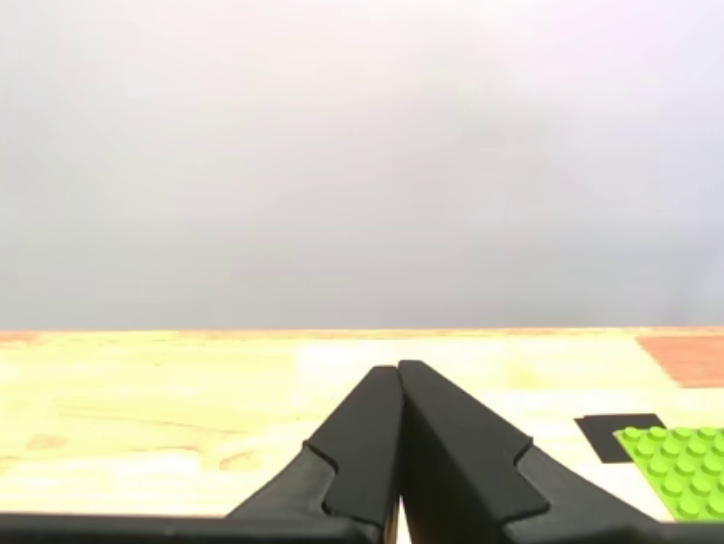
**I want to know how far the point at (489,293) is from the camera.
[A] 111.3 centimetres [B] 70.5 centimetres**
[A]

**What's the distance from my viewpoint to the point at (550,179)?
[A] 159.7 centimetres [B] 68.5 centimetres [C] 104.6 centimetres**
[C]

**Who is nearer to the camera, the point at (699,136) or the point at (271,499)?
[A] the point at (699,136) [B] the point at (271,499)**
[B]

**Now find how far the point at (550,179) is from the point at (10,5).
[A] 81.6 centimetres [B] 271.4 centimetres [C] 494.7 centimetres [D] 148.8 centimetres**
[A]

